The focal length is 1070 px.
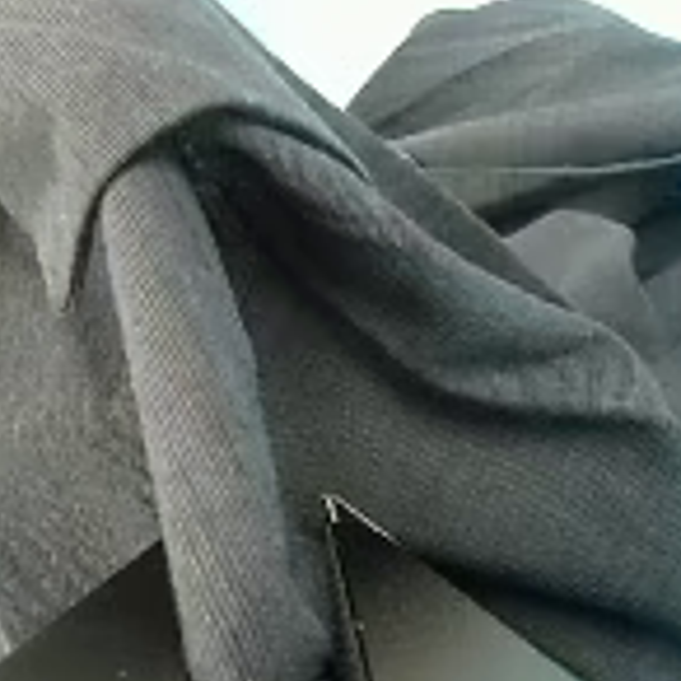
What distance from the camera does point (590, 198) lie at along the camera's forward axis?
35.2 centimetres

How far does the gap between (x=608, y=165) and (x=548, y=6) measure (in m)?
0.12

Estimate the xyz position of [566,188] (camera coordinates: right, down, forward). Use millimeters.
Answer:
(72, -48, 353)

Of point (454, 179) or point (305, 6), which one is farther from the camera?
point (305, 6)

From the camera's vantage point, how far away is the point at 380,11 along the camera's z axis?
53.0 centimetres

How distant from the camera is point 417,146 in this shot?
389 mm

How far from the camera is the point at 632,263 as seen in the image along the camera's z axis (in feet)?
1.07

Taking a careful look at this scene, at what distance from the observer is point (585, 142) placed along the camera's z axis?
35.7cm

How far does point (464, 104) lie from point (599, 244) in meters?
0.11

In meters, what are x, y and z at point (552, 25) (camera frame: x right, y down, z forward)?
(0.082, -0.122, 0.430)

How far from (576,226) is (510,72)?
100mm

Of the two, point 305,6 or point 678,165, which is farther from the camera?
point 305,6

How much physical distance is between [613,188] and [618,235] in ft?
0.08

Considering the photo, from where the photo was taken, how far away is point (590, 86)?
1.279 ft

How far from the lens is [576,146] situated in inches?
14.08

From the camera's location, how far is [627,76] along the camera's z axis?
38.2 cm

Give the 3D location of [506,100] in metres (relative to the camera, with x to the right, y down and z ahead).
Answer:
(0.061, -0.089, 0.409)

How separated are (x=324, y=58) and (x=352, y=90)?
1.43 inches

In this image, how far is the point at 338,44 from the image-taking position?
531mm

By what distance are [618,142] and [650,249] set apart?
0.120 ft
